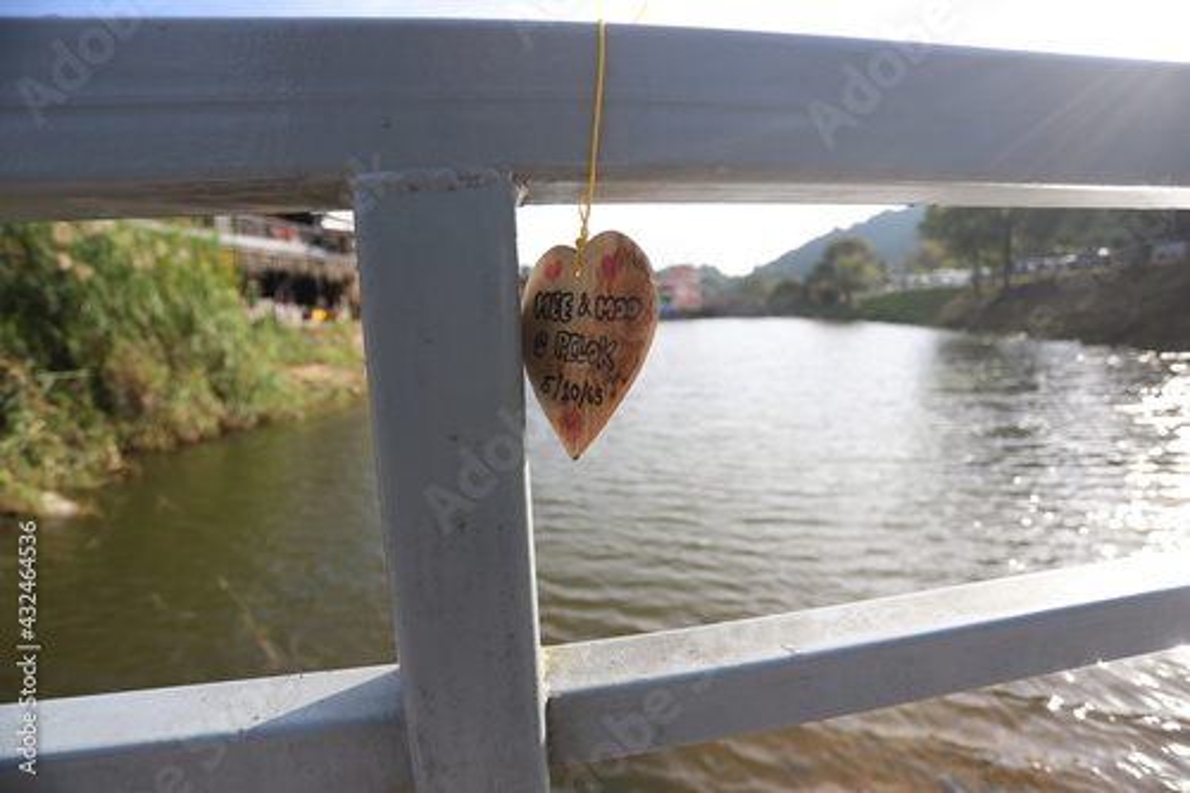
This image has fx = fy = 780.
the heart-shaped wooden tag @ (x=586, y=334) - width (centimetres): 5.0
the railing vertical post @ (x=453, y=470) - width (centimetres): 4.7
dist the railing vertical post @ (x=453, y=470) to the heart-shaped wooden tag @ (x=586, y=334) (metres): 0.073
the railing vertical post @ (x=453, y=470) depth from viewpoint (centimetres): 25.5
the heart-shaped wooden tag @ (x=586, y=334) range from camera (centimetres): 29.0
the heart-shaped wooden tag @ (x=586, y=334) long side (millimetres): 85
